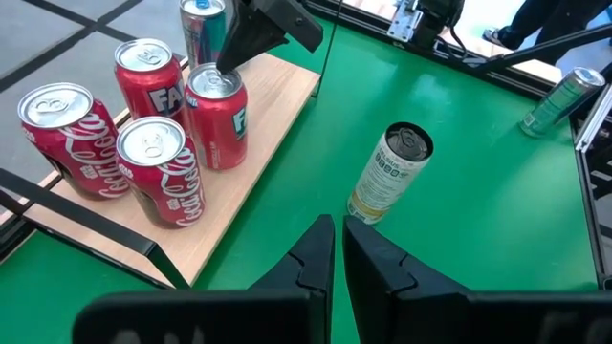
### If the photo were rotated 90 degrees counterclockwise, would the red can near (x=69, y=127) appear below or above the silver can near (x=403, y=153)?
below

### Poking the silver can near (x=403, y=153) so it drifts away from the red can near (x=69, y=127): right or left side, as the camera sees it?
left

